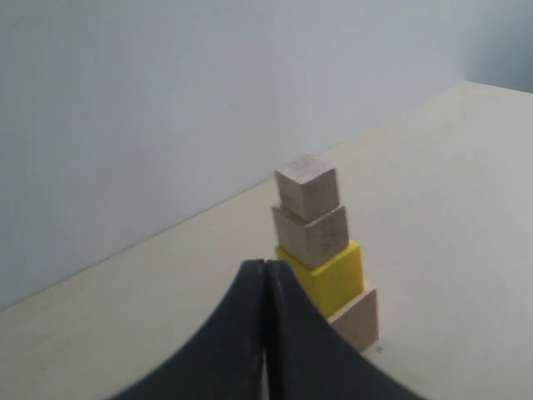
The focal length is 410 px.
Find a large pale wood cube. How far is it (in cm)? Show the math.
Pixel: (308, 181)
Edge pixels: (302, 156), (314, 219)
Size in pixels = sqrt((314 - 302)^2 + (219 - 156)^2) = 64 px
Actual size: about 5.7 cm
Distance = focal length * actual size / size in pixels = 410 * 5.7 / 64 = 36.5 cm
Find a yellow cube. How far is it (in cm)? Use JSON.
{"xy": [331, 285], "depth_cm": 38.7}
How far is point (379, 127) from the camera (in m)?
0.899
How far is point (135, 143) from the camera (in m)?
0.604
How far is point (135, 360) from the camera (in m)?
0.491
